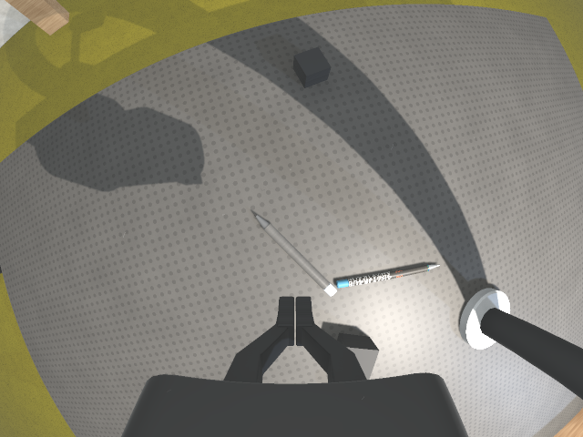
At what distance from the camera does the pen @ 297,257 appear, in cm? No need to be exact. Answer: 31 centimetres
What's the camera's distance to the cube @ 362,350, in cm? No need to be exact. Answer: 28 centimetres
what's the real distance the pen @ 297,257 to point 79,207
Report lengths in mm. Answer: 309 millimetres
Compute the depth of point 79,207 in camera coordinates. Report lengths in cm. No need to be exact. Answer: 31 centimetres
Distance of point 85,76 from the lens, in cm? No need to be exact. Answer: 91 centimetres
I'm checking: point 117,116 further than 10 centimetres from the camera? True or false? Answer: True
